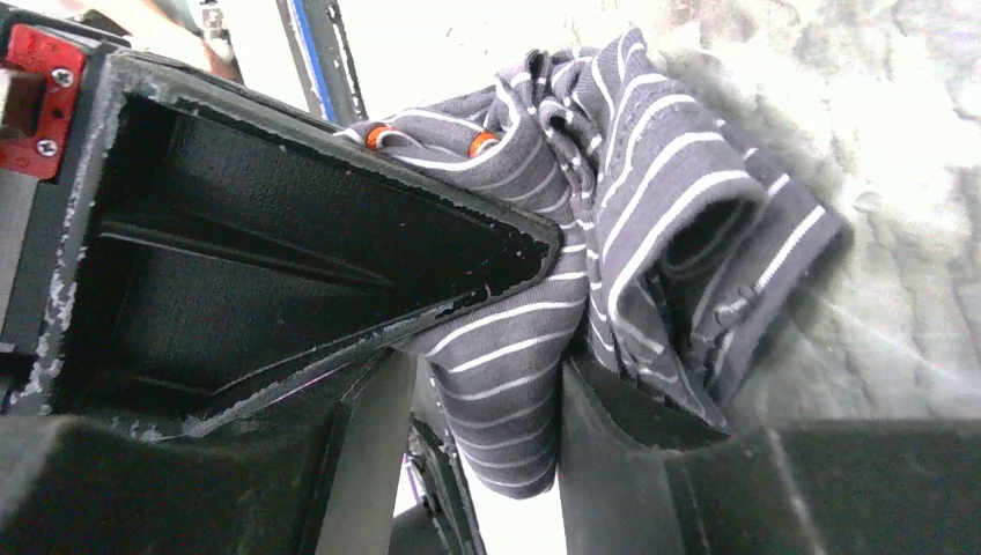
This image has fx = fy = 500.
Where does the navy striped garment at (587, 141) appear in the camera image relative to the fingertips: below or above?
above
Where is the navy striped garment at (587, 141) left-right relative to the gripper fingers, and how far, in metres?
right 0.022 m
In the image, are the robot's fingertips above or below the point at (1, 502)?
above
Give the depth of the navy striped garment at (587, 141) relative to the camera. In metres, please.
0.096 m
